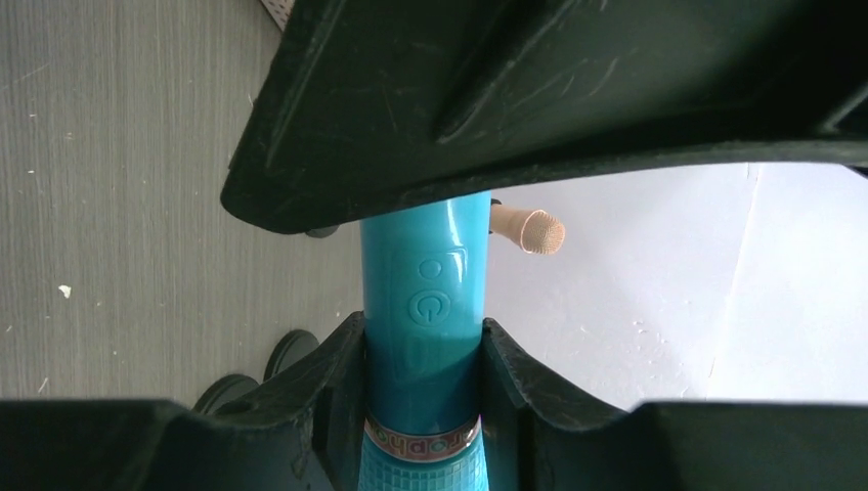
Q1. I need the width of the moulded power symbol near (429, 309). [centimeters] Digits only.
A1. 1.1

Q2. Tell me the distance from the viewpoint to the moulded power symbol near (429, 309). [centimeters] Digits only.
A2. 11.3

